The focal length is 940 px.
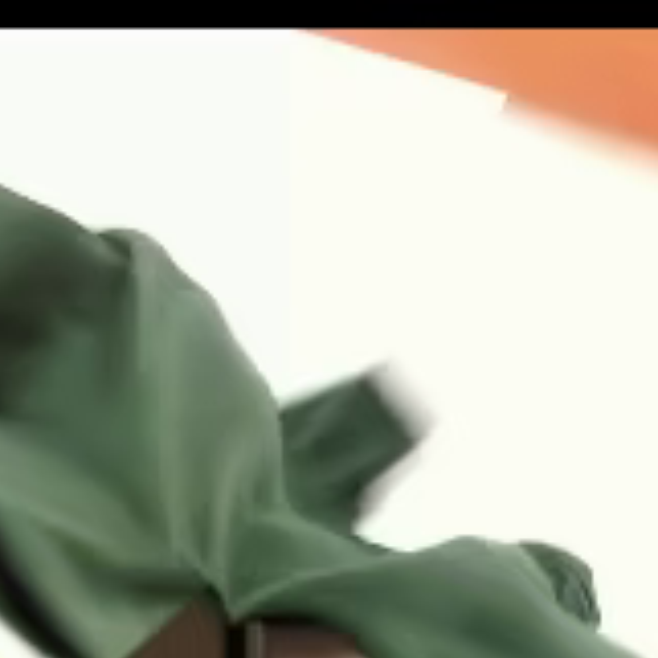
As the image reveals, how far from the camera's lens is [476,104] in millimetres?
762

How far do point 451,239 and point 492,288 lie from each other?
50 mm

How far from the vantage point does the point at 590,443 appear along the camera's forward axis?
604 millimetres

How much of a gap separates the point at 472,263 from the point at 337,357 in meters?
0.11

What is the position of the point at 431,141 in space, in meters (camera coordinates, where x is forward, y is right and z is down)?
(0.752, 0.077, -0.144)

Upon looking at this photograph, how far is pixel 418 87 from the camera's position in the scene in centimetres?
78.3

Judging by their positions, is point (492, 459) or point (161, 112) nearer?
point (492, 459)

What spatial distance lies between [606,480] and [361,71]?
399mm

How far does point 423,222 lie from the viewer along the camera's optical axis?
2.292 feet

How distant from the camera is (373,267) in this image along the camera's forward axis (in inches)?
27.27

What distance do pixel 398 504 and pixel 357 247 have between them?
199mm

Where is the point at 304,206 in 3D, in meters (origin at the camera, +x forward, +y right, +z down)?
(0.735, -0.020, -0.094)

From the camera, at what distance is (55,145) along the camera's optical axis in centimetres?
82.7

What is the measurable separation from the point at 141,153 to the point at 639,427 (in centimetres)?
45.7

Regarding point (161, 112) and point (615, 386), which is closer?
point (615, 386)

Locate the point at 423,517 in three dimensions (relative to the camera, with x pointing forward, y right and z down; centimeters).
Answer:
(60.4, 6.1, 12.1)

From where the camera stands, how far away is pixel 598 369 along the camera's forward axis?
62.7 centimetres

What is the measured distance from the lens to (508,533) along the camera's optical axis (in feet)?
1.93

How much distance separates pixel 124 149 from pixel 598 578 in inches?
20.25

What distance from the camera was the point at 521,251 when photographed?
682 mm
